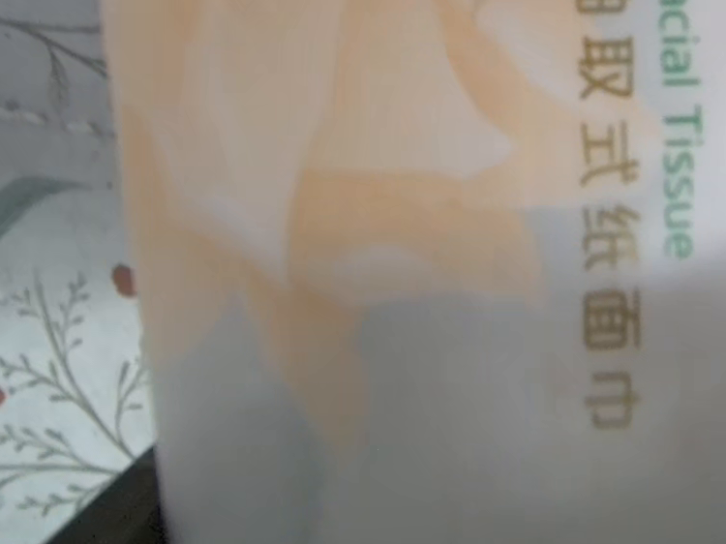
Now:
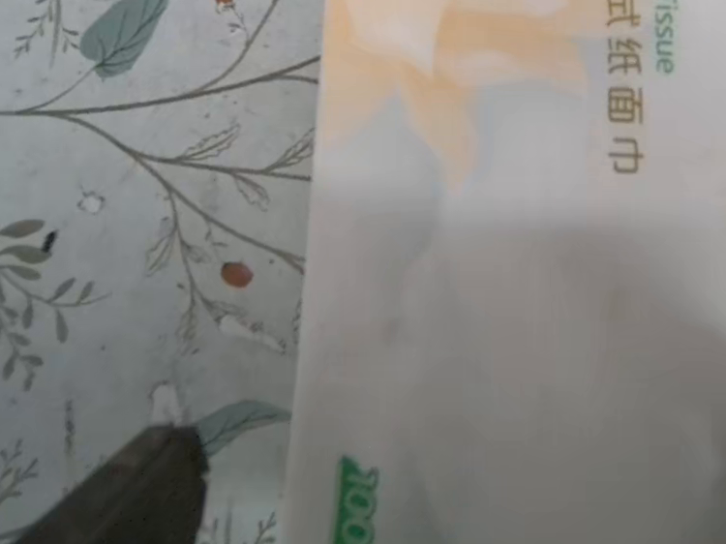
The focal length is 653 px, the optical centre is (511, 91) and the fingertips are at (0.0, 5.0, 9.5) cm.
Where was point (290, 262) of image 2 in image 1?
[30, 32]
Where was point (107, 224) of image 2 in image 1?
out of view
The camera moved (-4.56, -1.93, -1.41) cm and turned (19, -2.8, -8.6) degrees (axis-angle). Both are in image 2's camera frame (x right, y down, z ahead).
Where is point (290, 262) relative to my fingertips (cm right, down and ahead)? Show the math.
In image 1: (30, 32)
Lens distortion: small
With the camera's turn undone = (30, 32) rotated by (-19, 2.8, 8.6) degrees = (72, 181)
Disparity in x = 72 − 290 = -218 px
Pixels from centre = 72 − 511 = -439 px
Depth = (focal length × move right − pixels from centre × move ahead) ÷ disparity = (653 × (-4.56) − (-439) × (-1.41)) ÷ (-218) = (-2977.68 − 618.99) ÷ (-218) = -3596.67 ÷ (-218) = 16.5 cm
Right of the camera ≈ -5.6 cm
Down from the camera ≈ 4.1 cm
From the fingertips = (right, down, depth) − fingertips = (-5.6, 4.1, 16.5) − (0.0, 5.0, 9.5) = (-5.6, -0.9, 7.0) cm
Between the fingers? no
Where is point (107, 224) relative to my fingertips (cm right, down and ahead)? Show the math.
In image 1: out of view, so can't triangulate
Depth by eye ≈ 16.6 cm
Right of the camera ≈ -10.2 cm
Down from the camera ≈ 3.2 cm
From the fingertips = (right, down, depth) − fingertips = (-10.2, 3.2, 16.6) − (0.0, 5.0, 9.5) = (-10.2, -1.8, 7.1) cm
Between the fingers? no
